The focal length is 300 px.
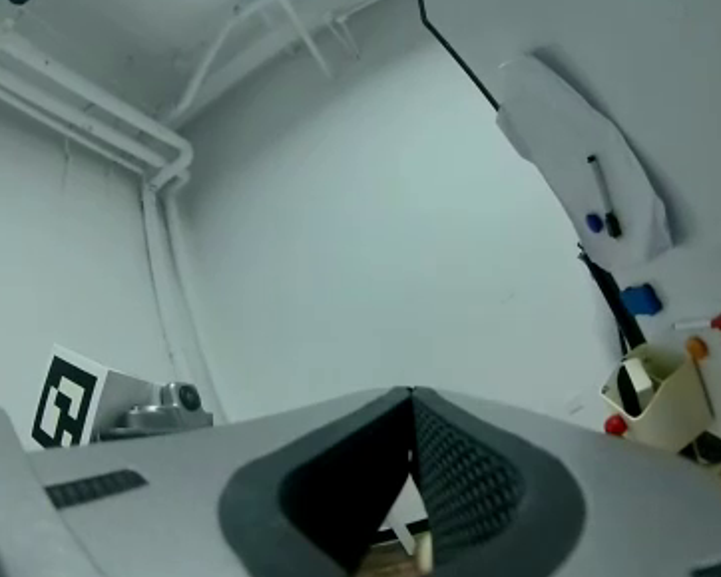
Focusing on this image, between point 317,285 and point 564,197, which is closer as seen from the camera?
point 564,197

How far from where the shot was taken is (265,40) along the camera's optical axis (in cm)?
175.3

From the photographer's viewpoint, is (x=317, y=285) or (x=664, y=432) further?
(x=317, y=285)

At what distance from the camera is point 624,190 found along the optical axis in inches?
9.20

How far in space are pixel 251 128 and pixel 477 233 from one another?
1.82 m

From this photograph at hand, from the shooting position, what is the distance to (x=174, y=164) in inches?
71.85

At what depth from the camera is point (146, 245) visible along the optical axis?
1807 mm

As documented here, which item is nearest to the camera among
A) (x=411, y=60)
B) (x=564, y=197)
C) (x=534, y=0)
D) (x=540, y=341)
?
(x=534, y=0)

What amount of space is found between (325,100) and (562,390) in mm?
2356

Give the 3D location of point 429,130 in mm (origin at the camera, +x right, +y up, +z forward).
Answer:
(402, 961, 1635)

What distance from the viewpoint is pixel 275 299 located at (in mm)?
1874

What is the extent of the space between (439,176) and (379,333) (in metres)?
0.96

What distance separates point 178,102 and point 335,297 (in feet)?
5.64

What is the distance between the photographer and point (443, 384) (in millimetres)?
1539

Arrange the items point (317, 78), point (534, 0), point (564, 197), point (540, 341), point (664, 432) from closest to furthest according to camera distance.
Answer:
point (534, 0)
point (664, 432)
point (564, 197)
point (540, 341)
point (317, 78)

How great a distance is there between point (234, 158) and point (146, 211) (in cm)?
73.4

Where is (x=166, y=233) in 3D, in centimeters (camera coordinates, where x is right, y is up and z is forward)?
(-139.3, 34.8, 199.1)

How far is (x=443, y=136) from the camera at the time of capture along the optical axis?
63.22 inches

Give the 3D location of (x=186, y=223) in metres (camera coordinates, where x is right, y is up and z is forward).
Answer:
(-1.333, 0.452, 2.145)

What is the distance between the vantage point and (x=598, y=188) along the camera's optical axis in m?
0.27

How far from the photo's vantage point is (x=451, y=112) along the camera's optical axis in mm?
1595

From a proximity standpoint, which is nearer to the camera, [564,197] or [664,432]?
[664,432]

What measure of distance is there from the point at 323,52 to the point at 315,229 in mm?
1459
